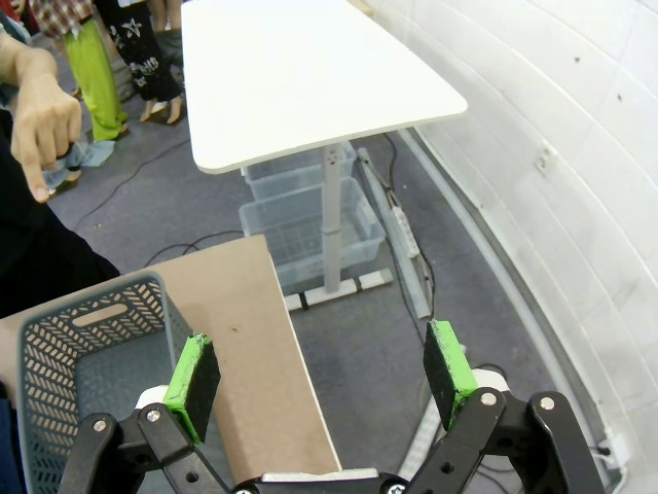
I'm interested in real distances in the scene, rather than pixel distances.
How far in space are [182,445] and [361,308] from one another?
1400mm

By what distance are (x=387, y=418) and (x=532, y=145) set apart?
109.1 centimetres

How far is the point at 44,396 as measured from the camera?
0.34m

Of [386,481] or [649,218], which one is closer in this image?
[386,481]

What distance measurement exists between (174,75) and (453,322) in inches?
86.70

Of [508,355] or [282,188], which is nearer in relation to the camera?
[508,355]

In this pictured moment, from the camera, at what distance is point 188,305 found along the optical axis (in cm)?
49.8

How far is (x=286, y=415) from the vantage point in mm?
417

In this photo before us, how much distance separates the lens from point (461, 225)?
1.67 meters

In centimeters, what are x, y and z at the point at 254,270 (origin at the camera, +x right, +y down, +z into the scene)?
(-10.5, 2.1, 52.6)

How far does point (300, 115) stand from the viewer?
72.1 cm

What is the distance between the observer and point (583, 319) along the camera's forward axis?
1.11 meters

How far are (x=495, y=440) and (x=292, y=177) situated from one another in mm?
1677

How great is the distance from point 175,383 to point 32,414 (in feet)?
1.27

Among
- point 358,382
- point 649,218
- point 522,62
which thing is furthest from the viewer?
point 358,382

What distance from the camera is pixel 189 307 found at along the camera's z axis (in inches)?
19.50

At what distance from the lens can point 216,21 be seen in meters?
1.05

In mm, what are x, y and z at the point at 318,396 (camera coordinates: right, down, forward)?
(-38, 508, 1286)

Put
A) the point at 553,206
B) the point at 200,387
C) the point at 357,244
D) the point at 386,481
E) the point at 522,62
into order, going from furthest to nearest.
the point at 357,244 > the point at 553,206 > the point at 522,62 > the point at 200,387 > the point at 386,481

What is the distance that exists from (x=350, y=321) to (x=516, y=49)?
1177mm

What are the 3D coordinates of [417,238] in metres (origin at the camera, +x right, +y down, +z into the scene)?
(0.394, -0.075, 1.631)

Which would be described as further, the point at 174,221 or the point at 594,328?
the point at 174,221

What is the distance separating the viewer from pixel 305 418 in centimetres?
41.4
